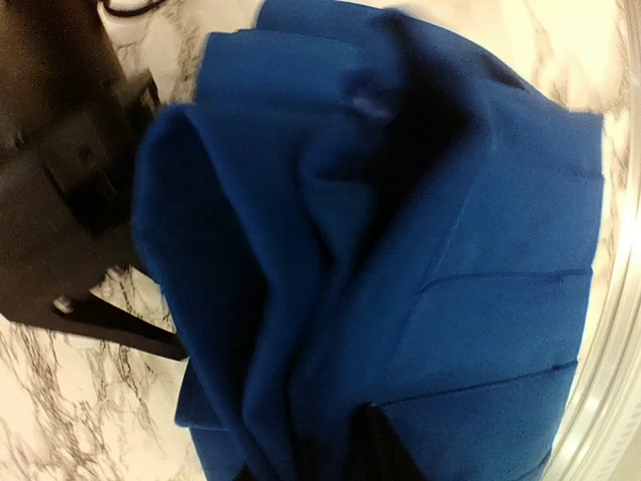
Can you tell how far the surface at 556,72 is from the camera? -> 14.9 centimetres.
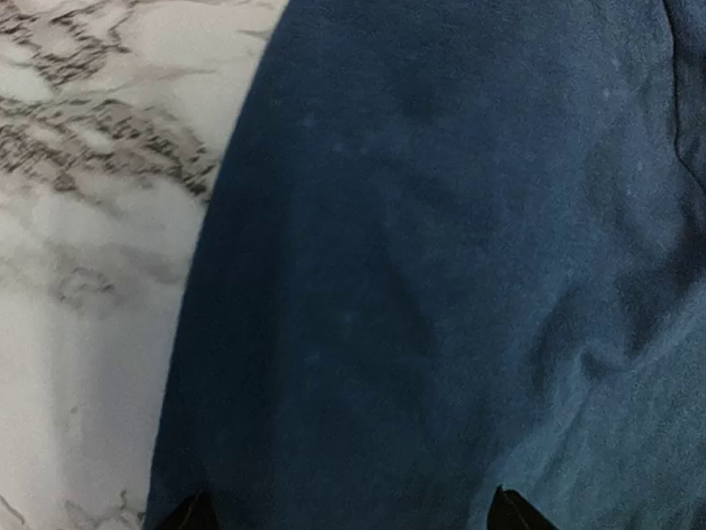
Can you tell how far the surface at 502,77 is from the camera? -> 9.5 centimetres.
